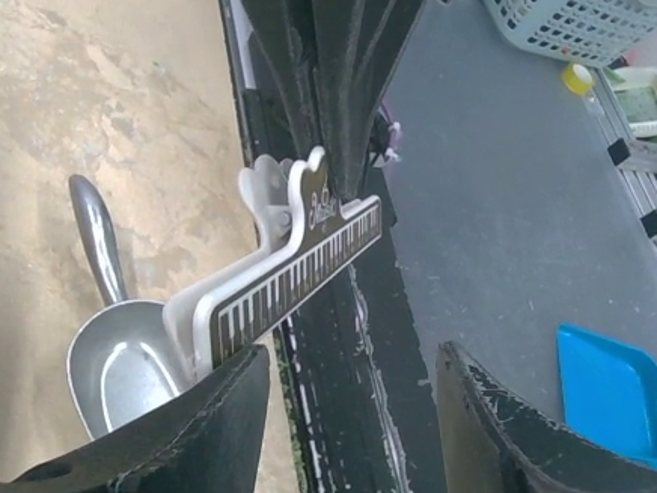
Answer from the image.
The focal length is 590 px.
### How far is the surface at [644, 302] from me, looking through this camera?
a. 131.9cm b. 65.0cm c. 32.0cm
b. 65.0cm

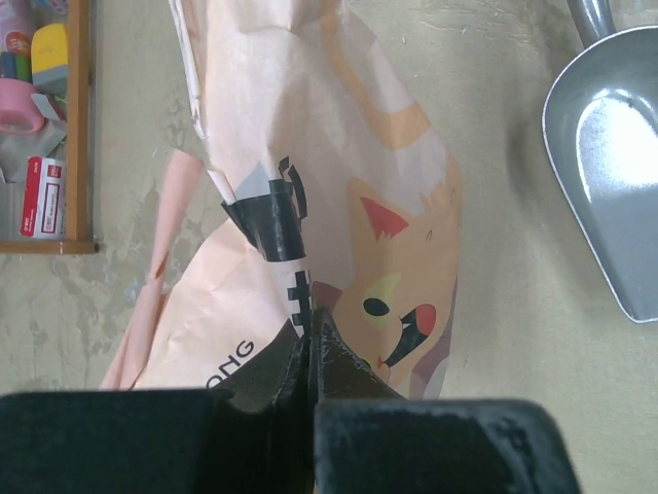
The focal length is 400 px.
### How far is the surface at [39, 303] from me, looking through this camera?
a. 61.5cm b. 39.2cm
b. 39.2cm

